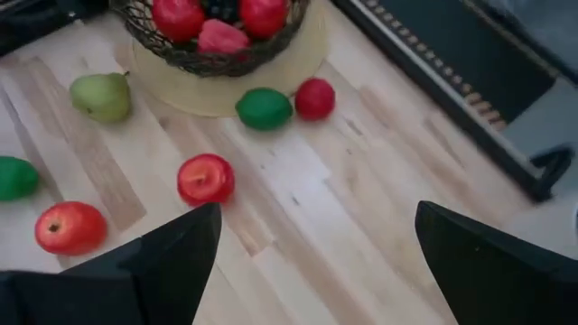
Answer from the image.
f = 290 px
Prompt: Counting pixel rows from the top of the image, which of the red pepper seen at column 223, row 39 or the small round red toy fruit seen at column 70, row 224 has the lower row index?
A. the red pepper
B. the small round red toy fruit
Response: A

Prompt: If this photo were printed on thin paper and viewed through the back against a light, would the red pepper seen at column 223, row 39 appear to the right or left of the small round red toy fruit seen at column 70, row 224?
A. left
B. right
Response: A

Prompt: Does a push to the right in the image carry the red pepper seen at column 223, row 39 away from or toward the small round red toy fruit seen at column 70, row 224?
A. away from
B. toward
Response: A

